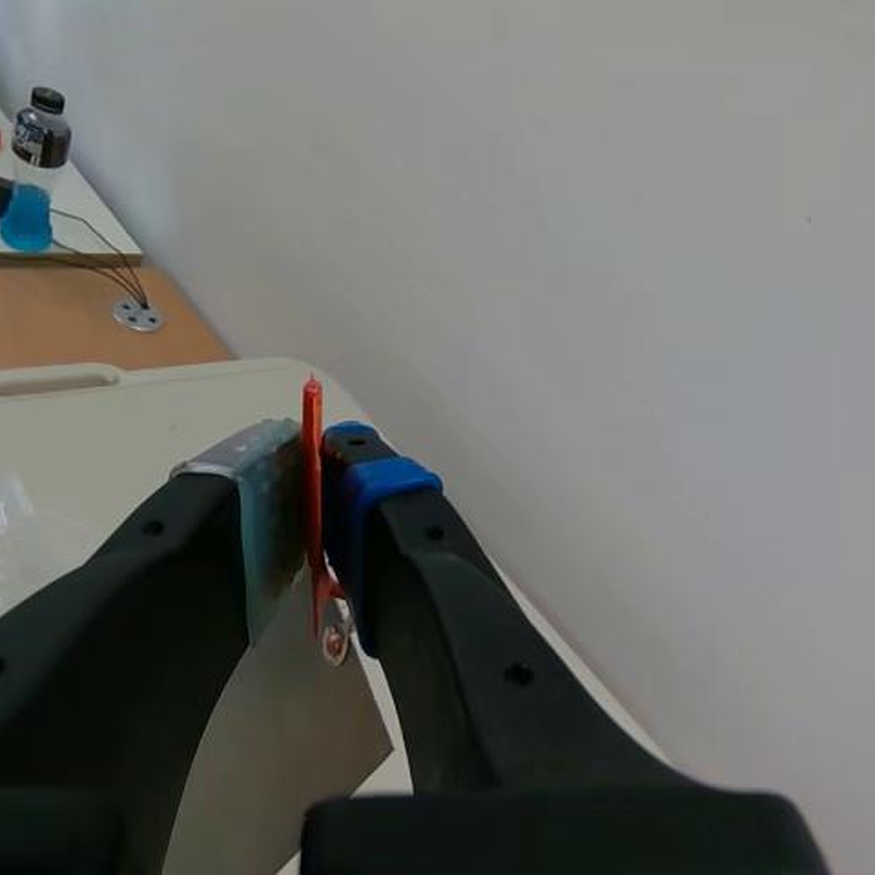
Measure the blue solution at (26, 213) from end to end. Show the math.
Physical size ≈ 9.1 cm
Edges: (26, 185), (26, 250)
Size in pixels = 250 - 185 = 65 px
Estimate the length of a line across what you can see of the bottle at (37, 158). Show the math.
Physical size ≈ 22.7 cm
Edges: (22, 250), (49, 89)
Size in pixels = √((49 - 22)² + (250 - 89)²) = 163 px
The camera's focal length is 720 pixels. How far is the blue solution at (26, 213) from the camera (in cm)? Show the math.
Depth = focal length × physical size / size in pixels = 720 × 9.1 / 65 = 100.8 cm
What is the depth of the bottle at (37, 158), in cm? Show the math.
Depth = focal length × physical size / size in pixels = 720 × 22.7 / 163 = 100.3 cm
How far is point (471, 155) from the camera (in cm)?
72.9
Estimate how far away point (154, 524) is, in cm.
9.0
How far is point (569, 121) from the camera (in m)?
0.653
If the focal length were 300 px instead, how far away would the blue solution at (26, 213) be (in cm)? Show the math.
Depth = focal length × physical size / size in pixels = 300 × 9.1 / 65 = 42.0 cm
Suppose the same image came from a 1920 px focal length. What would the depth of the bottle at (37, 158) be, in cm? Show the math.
Depth = focal length × physical size / size in pixels = 1920 × 22.7 / 163 = 267.4 cm
